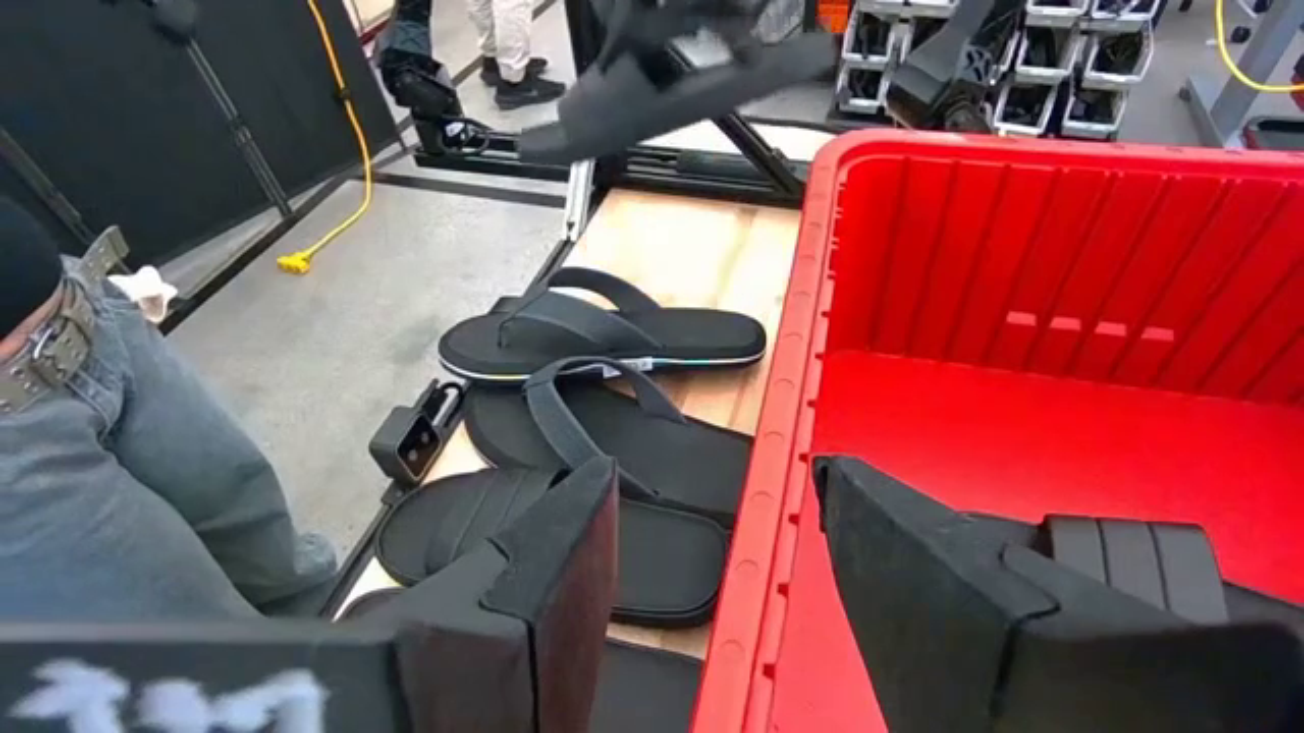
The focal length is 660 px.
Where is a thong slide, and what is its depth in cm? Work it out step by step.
Position in the image: (545, 326)
Endpoints: (447, 332), (726, 311)
Apparent span = sqrt((726 - 447)^2 + (332 - 311)^2) = 280 px
True span: about 25.9 cm
Distance = focal length * true span / apparent span = 660 * 25.9 / 280 = 61.0 cm
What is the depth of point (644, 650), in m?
0.419
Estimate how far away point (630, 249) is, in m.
0.736
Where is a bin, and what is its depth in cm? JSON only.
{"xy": [1040, 345], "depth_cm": 54.0}
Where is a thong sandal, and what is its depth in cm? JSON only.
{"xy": [559, 426], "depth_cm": 51.2}
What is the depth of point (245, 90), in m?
2.199
